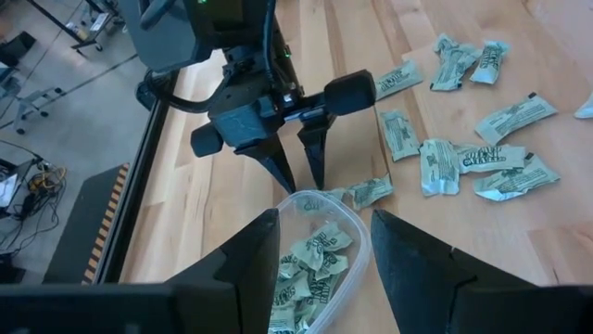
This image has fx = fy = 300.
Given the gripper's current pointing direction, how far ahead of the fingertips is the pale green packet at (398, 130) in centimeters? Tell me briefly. Roughly 20.4 centimeters ahead of the tips.
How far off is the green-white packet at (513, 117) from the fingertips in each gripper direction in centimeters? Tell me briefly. The green-white packet at (513, 117) is 17.7 centimeters right, 1.0 centimeters up and 16.4 centimeters forward.
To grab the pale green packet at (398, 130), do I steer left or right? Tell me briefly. Right, judging by the image.
